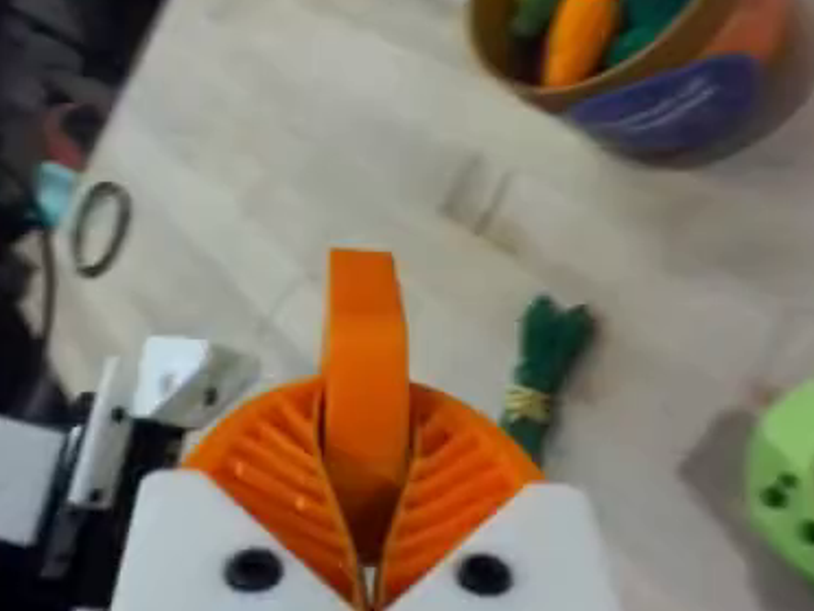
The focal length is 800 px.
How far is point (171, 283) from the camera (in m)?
0.728
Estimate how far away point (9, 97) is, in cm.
284.8
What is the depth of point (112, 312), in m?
0.792
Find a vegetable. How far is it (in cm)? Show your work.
Location: (589, 12)
Edges: (552, 25), (605, 52)
Size in pixels = sqrt((605 - 552)^2 + (52 - 25)^2) = 59 px
Actual size: about 2.9 cm
Depth = focal length * actual size / size in pixels = 800 * 2.9 / 59 = 39.3 cm
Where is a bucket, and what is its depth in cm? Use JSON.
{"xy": [672, 101], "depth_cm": 36.3}
